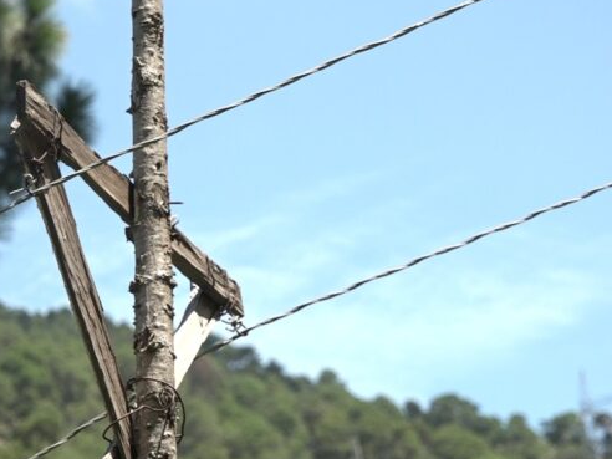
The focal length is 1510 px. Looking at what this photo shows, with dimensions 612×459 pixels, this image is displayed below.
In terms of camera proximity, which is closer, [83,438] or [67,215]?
[67,215]

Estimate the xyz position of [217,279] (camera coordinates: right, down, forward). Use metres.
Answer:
(-0.37, 0.21, 6.33)

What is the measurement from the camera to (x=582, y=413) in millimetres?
50856

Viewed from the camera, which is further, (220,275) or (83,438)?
(83,438)

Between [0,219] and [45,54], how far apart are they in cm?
190

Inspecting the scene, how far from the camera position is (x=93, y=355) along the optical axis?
5632 millimetres

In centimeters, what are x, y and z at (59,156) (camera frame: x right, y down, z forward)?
(-93, -28, 569)

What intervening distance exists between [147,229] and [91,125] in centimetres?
909

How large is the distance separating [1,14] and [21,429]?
50.0 meters

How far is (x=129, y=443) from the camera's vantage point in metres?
5.61

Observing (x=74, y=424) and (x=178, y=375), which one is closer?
(x=178, y=375)

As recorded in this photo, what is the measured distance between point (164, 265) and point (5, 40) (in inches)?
435

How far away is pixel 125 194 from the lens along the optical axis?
5.86 meters

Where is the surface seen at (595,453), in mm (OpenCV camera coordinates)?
(9856, 7631, 51472)

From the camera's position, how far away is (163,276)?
5.81 metres

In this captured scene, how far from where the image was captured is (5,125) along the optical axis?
16.6m

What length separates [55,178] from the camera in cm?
567

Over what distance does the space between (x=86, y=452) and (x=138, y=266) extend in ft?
231

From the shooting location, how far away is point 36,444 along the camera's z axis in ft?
203

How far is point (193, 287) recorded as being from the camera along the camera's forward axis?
20.6 feet

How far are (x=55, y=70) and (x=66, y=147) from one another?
34.9ft

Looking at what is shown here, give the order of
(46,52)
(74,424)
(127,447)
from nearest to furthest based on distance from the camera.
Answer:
(127,447), (46,52), (74,424)

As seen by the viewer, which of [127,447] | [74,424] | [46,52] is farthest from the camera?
[74,424]
